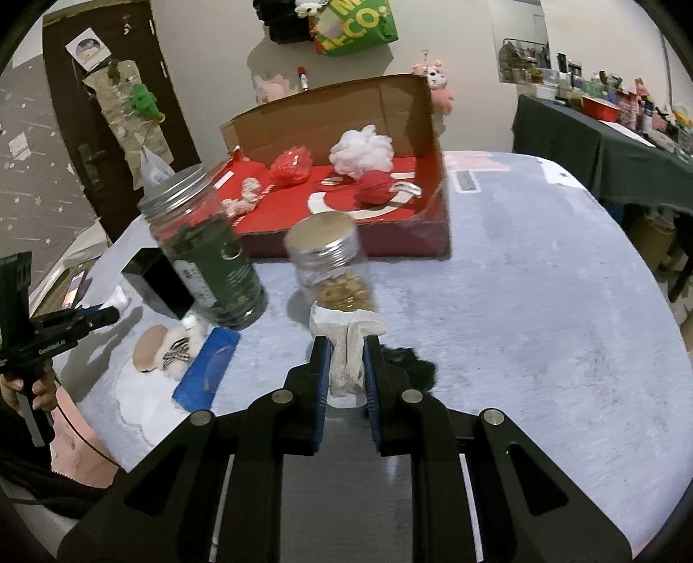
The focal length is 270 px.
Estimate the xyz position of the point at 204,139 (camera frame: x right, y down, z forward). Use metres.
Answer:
(-0.887, -0.881, 1.332)

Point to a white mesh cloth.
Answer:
(349, 323)

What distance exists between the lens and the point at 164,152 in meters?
1.12

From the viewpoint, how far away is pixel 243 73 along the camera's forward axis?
1.01 m

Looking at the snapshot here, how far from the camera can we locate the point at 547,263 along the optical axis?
0.592ft

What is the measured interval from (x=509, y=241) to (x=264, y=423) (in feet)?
0.78

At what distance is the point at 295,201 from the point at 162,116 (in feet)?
4.57

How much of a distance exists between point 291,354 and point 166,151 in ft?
5.16

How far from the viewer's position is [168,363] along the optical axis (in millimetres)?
176

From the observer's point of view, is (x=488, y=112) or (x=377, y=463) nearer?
(x=377, y=463)

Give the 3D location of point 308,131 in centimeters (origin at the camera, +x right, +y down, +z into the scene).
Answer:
(-6.5, -25.4, 40.0)

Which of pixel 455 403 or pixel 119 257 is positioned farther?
pixel 119 257

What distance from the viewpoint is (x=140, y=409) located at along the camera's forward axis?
6.31 inches

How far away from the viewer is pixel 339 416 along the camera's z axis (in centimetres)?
14.0

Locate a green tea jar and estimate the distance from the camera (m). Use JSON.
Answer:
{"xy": [208, 256], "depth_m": 0.163}

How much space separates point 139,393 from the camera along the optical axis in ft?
0.57

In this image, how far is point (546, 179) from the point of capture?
27.7 centimetres

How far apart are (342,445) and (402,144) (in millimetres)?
407
